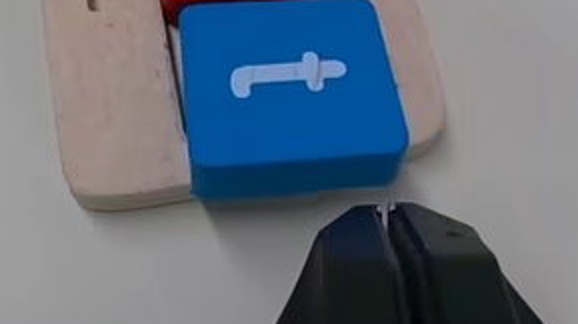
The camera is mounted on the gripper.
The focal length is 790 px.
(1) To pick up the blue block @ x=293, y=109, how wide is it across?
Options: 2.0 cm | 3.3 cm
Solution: 3.3 cm
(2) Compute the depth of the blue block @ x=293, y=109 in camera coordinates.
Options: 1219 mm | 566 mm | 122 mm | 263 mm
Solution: 122 mm
